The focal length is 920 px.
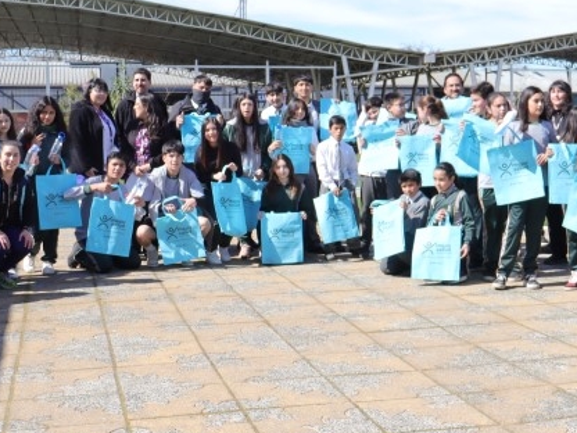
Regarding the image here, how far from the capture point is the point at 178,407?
4.73 metres

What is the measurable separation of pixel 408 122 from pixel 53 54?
34.4 m

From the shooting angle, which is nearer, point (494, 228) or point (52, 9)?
point (494, 228)

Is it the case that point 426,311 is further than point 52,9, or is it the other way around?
point 52,9

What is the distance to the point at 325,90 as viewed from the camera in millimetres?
28977

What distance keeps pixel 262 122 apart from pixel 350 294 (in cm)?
285

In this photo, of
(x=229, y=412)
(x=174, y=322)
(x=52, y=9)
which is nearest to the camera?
(x=229, y=412)

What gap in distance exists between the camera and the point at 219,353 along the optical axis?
5844 millimetres

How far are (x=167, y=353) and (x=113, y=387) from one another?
2.56 ft

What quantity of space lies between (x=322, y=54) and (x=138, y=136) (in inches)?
916

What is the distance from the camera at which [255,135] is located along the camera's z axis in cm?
981

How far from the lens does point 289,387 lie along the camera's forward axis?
5028 millimetres

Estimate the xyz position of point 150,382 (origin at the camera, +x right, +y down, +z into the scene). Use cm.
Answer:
(-76, 92, 521)

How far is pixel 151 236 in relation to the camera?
9.28 meters

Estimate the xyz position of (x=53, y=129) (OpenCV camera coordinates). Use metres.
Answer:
(-2.27, -0.84, 9.19)

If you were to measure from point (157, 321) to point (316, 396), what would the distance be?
227 cm

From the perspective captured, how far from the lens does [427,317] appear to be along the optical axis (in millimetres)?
6824

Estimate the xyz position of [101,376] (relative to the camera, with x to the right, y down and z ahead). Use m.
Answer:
(-1.05, 0.91, 5.35)

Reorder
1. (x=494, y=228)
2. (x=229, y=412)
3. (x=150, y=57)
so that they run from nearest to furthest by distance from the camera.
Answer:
(x=229, y=412) < (x=494, y=228) < (x=150, y=57)

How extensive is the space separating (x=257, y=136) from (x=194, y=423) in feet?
18.6

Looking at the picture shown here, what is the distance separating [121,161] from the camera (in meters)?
8.93

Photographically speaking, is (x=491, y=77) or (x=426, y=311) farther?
(x=491, y=77)

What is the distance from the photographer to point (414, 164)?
9.26 m
